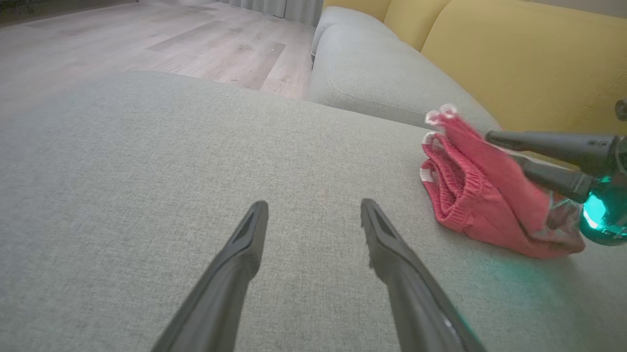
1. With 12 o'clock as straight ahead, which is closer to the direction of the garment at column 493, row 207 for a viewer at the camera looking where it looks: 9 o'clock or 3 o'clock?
3 o'clock
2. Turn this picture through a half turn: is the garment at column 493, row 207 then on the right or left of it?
left
